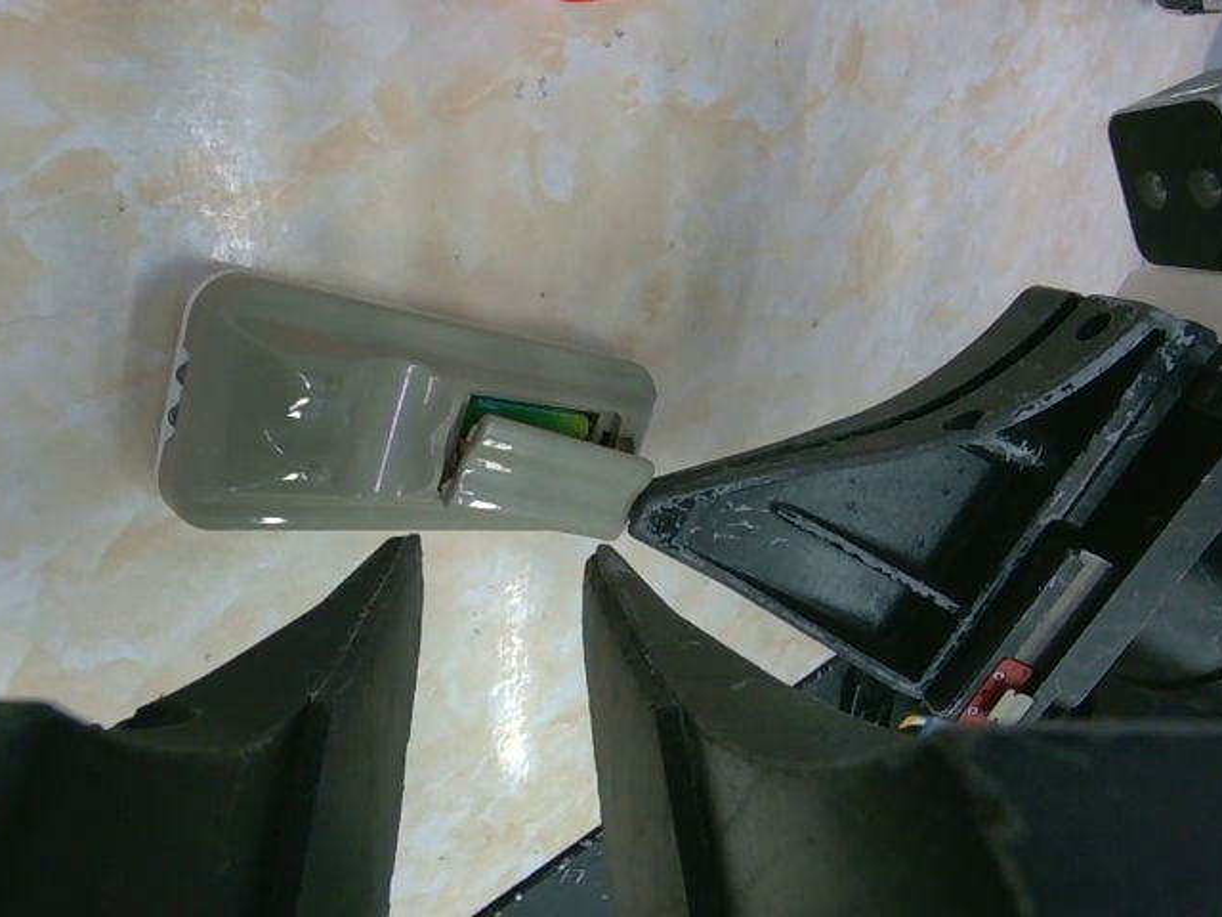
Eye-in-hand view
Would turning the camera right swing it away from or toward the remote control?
away from
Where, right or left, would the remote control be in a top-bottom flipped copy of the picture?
left
